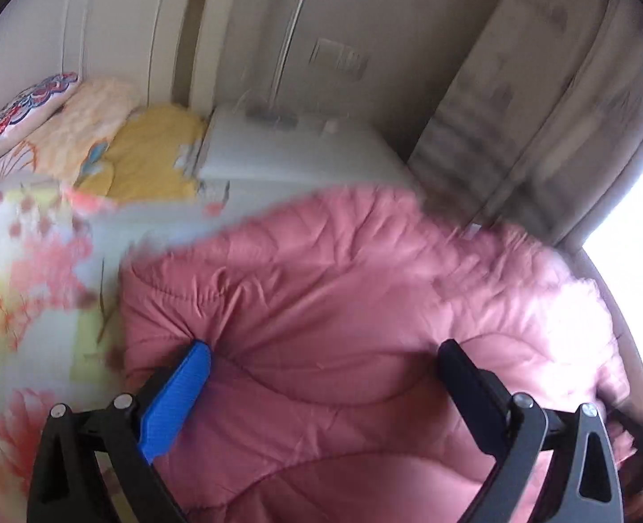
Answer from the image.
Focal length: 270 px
> The point at x=304, y=262 further away than the point at x=253, y=198? (yes/no)
No.
> What's the distance from my viewpoint to the point at x=243, y=48?
57.4 cm.
> Compute the depth of the point at x=434, y=265 in camera coordinates.
19.1 cm.
> What's the range from the camera to the point at x=349, y=305?
13.4 cm.
> Is the point at x=411, y=122 located more distant from the camera compared to the point at x=327, y=51? (yes/no)
Yes.
